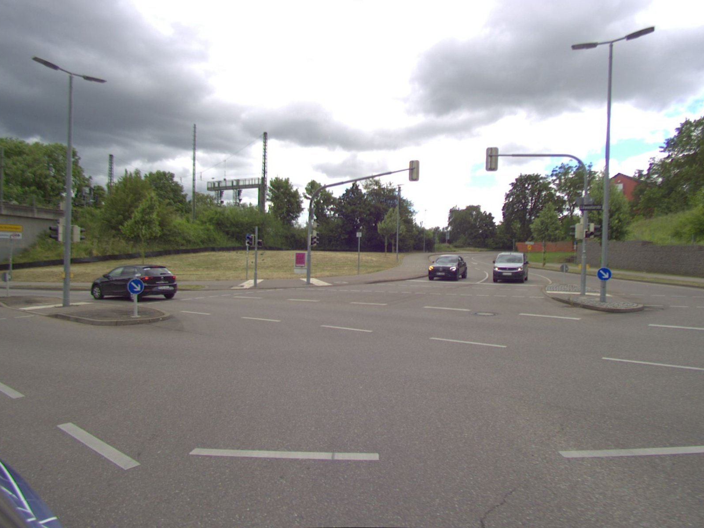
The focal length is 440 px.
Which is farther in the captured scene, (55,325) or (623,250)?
(623,250)

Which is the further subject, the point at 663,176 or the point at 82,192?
the point at 82,192

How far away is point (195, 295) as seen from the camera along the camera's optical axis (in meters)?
21.3

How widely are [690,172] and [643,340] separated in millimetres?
55819

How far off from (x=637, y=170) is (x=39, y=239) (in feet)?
246

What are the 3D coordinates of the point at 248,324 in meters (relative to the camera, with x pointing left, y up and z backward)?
(2.63, -1.51, -11.29)

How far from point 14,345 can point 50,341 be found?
0.63 metres

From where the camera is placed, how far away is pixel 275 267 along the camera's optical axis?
36.9 meters

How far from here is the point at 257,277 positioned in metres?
29.5

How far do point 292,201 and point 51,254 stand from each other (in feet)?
108

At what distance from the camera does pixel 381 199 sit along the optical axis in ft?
250

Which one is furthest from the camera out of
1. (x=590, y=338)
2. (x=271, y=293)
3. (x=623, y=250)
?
(x=623, y=250)

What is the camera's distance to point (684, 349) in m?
7.06

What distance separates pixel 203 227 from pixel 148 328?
43.4 metres

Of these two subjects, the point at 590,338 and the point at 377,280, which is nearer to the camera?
the point at 590,338

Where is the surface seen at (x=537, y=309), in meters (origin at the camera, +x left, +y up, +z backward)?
(-5.47, -1.30, -12.86)

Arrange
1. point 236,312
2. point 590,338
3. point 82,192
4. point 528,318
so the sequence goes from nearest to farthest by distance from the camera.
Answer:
1. point 590,338
2. point 528,318
3. point 236,312
4. point 82,192

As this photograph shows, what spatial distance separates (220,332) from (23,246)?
1452 inches

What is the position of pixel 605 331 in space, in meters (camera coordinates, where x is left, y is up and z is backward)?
(-5.20, -1.35, -8.93)

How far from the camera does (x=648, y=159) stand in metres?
63.9

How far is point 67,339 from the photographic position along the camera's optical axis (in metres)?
9.65

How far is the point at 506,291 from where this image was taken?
19.7 metres

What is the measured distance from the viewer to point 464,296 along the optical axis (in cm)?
1737
